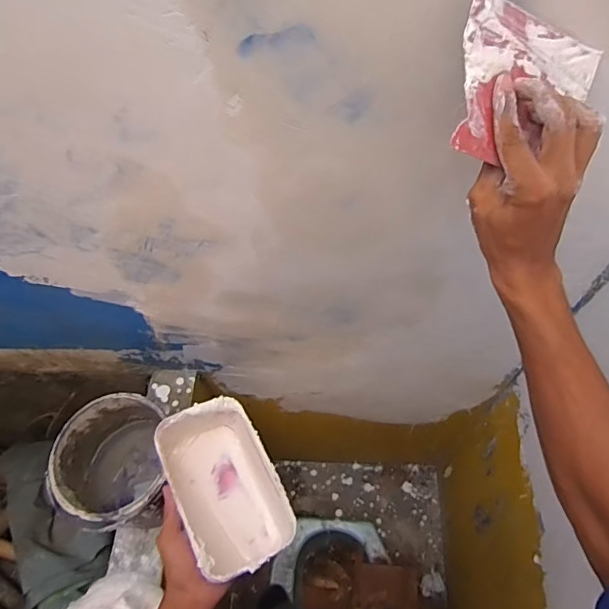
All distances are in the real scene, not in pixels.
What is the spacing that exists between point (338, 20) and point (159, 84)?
6.55 inches

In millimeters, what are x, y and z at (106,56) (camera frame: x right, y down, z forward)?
(-168, -210, 407)

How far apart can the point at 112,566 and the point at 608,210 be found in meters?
0.891

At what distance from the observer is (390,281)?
25.99 inches

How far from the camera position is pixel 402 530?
1.501m

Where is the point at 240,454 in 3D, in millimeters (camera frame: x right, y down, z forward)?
(-83, 195, 624)

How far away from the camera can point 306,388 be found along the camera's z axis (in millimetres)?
1084

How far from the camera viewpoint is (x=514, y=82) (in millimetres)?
344

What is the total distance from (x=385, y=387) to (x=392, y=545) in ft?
2.375

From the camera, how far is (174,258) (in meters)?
0.645

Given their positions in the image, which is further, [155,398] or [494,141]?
[155,398]

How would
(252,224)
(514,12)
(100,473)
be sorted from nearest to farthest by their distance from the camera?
(514,12)
(252,224)
(100,473)

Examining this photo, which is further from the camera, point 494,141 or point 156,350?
point 156,350

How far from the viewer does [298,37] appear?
37.8 cm

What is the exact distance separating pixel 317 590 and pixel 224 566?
1.094m

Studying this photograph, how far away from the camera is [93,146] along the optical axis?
0.489 meters

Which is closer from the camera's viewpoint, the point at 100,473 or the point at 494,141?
the point at 494,141

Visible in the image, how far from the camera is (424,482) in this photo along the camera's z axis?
156.4 cm

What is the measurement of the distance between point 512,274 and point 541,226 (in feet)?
0.134

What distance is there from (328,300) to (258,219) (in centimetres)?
20.0

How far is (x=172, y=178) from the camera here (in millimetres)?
518

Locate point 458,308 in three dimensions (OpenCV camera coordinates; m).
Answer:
(0.221, 0.006, 0.686)

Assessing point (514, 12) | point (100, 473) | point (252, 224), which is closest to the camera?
point (514, 12)
